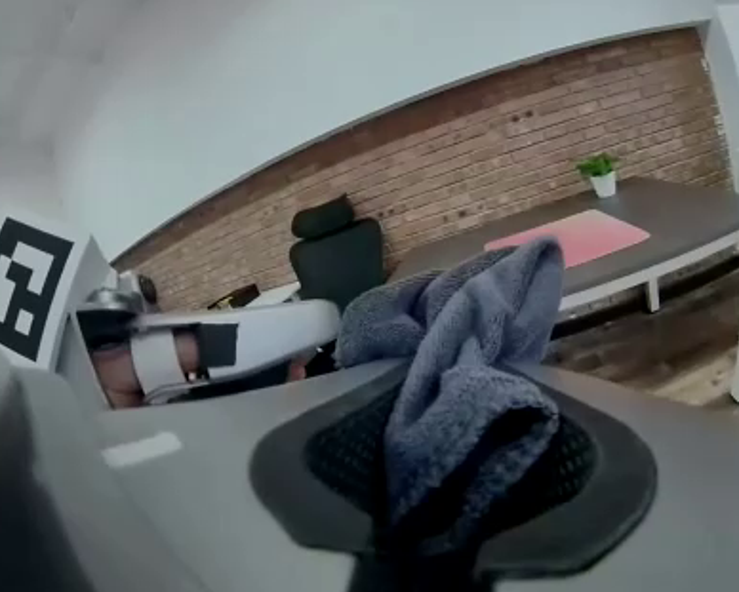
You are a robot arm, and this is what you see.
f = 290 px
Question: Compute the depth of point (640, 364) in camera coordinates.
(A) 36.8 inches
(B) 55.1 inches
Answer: (A) 36.8 inches

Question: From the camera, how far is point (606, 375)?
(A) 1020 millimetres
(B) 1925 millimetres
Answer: (A) 1020 millimetres

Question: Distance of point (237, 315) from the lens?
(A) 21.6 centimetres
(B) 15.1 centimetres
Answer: (B) 15.1 centimetres

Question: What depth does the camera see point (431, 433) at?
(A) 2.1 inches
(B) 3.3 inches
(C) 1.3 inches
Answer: (B) 3.3 inches

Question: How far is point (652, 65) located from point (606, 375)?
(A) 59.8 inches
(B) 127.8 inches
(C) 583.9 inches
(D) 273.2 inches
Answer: (A) 59.8 inches

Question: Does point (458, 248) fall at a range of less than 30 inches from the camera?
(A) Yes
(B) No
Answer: (B) No

